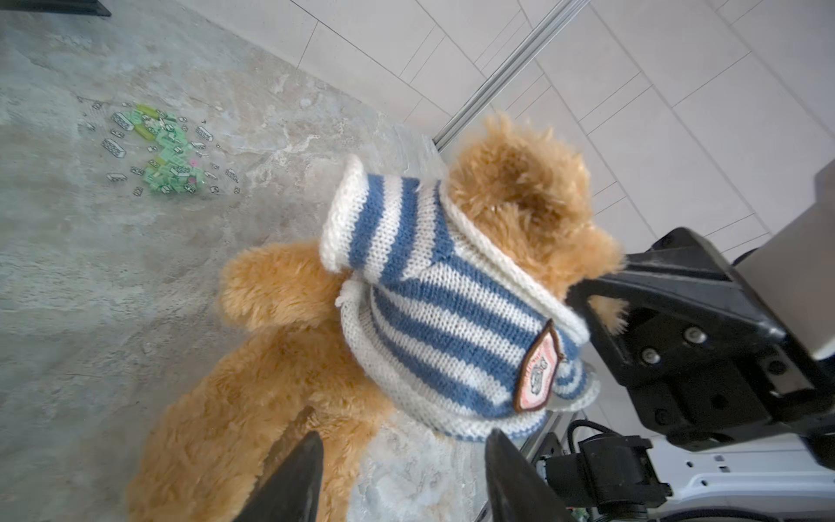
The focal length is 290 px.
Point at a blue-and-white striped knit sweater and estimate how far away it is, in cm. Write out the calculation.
Position in the image: (445, 312)
Opposite edges: (373, 379), (499, 250)
Span in pixels = sqrt((499 - 373)**2 + (379 - 250)**2) = 180 px
Physical span ~ 7.1 cm
Depth = focal length * physical span / span in pixels = 290 * 7.1 / 180 = 11.4 cm
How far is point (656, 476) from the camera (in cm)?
35.6
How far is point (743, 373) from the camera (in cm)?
13.7
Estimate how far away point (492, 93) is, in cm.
78.9
